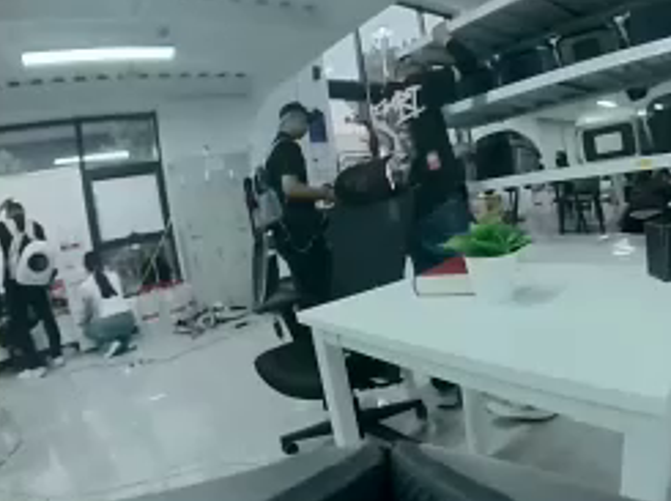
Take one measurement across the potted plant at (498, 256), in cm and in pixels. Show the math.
Physical size ≈ 15.3 cm
Edges: (478, 222), (515, 286)
Size in the image = √((515 − 478)² + (286 − 222)²) = 74 px
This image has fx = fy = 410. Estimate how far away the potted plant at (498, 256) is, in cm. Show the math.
Distance from the camera = focal length × physical size / size in the image = 410 × 15.3 / 74 = 84.8 cm
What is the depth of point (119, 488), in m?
1.526
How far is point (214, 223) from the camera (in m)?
4.851
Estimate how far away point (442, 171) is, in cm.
176.2
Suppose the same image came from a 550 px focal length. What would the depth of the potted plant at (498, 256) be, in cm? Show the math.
Distance from the camera = focal length × physical size / size in the image = 550 × 15.3 / 74 = 113.7 cm
